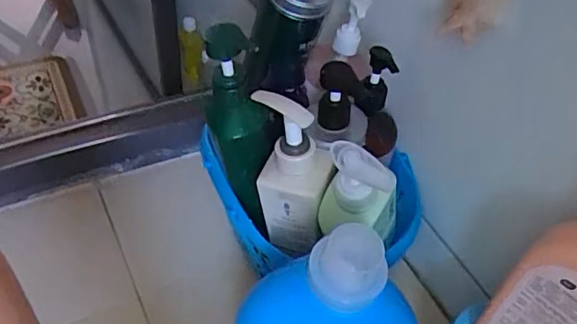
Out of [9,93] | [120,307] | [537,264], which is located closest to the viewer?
[537,264]

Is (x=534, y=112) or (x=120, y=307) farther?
(x=120, y=307)

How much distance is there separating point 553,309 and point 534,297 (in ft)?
0.05

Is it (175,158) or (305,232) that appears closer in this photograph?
(305,232)

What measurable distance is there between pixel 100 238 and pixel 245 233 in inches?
8.72

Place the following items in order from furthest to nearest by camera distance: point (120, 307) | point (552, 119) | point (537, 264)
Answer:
1. point (120, 307)
2. point (552, 119)
3. point (537, 264)

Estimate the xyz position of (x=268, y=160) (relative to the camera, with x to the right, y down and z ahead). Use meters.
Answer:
(-0.018, -0.002, 0.483)

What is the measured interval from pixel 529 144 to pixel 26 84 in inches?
35.40

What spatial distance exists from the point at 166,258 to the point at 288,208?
0.20m

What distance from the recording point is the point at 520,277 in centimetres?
39.8

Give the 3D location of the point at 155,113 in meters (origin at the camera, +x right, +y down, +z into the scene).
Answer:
(-0.183, -0.066, 0.740)

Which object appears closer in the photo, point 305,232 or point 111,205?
point 305,232

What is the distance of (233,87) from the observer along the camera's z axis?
47.8 centimetres

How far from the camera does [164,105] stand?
0.76m

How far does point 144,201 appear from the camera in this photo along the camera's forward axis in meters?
0.65

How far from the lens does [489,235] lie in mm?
572

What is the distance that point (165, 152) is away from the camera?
0.71 metres

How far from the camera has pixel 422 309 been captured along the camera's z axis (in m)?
0.66

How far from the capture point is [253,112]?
1.591ft

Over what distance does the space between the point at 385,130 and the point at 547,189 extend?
0.541 ft

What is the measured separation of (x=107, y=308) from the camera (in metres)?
0.60

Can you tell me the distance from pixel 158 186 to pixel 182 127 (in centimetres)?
8.3

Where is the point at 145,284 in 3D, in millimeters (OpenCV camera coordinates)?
(-160, 136, 601)
